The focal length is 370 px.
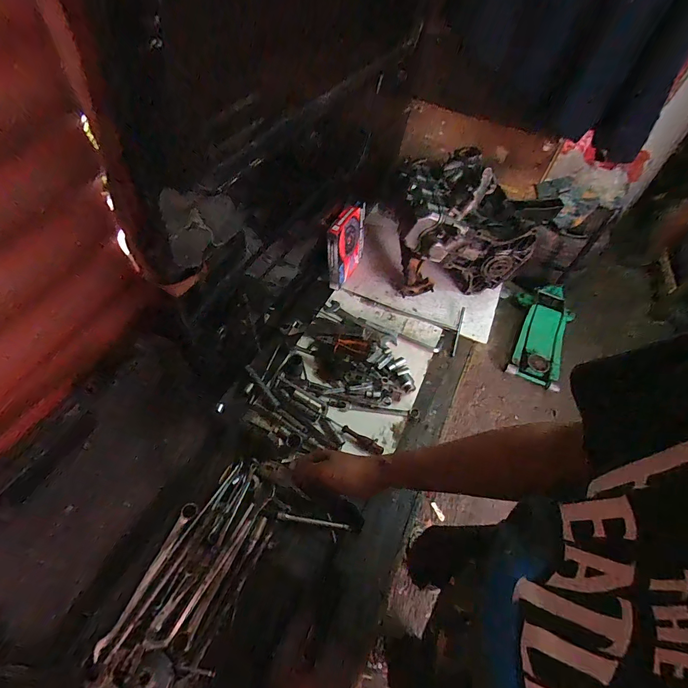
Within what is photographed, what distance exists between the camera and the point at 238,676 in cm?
59.2

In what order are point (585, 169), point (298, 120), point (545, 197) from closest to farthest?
point (298, 120)
point (545, 197)
point (585, 169)

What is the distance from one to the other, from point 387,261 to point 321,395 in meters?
0.573

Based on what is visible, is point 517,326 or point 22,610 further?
point 517,326

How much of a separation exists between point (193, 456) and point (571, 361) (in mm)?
2037

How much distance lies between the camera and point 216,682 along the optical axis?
585 mm

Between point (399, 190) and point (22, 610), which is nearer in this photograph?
point (22, 610)

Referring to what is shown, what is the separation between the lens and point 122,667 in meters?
0.570

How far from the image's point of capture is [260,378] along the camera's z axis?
3.057ft

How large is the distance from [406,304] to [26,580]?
1043 mm

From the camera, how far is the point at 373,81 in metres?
1.000

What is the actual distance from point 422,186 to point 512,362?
3.854 feet

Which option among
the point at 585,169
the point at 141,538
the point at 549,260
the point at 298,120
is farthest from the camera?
the point at 549,260

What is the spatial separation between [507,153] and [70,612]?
5.047 ft

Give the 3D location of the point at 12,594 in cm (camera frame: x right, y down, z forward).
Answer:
(-47.8, 36.1, 53.0)

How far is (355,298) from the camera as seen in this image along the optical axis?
3.886 ft

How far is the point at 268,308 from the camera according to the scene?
3.471 feet

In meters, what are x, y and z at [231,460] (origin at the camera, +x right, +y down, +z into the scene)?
(-0.248, 0.257, 0.809)

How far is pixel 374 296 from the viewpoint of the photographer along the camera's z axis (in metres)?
1.205

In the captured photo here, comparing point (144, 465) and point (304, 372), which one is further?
point (304, 372)

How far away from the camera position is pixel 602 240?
2120 millimetres

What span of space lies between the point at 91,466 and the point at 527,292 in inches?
85.93

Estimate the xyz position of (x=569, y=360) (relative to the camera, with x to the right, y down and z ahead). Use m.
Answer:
(1.246, 0.093, 2.034)
